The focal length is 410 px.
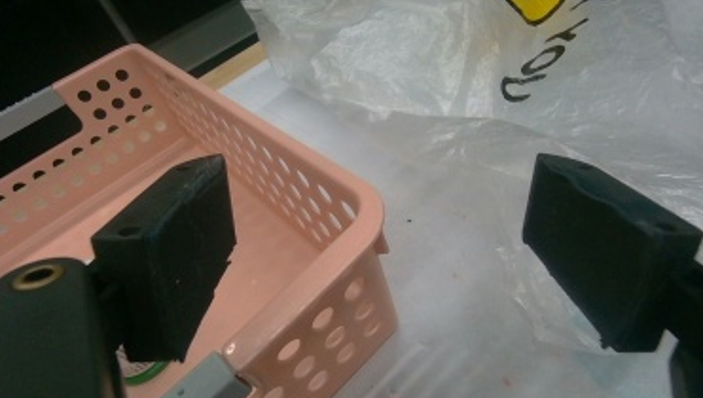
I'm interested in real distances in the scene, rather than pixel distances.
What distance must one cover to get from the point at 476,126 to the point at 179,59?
62.39 inches

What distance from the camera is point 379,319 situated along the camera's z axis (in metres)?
0.163

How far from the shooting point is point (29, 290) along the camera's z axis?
66mm

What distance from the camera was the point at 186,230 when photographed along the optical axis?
0.282 feet

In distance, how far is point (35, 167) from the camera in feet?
0.960

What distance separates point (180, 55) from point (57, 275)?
5.626ft

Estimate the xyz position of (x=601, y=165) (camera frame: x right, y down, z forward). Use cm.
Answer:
(13.3, -1.8, 21.5)

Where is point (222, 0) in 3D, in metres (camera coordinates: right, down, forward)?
(-0.497, -0.764, 1.597)

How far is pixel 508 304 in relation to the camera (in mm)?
177

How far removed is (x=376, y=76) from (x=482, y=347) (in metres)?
0.211

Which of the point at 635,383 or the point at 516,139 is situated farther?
the point at 516,139

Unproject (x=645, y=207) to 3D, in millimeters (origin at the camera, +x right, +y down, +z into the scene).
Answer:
(58, 2, 80)

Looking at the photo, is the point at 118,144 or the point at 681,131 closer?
the point at 681,131

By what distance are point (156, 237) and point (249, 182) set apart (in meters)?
0.191

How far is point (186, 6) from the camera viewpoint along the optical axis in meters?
1.526

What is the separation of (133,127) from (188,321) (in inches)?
11.26

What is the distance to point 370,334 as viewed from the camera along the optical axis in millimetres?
164

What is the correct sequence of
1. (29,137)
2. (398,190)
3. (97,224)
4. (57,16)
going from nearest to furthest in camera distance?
(398,190)
(97,224)
(57,16)
(29,137)

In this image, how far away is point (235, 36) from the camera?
5.514 ft

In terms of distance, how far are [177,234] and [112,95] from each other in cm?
27.9

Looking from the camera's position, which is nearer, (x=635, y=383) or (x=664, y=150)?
(x=635, y=383)

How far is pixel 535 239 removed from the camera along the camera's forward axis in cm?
10.7

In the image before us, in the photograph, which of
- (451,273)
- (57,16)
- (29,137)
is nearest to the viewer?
(451,273)
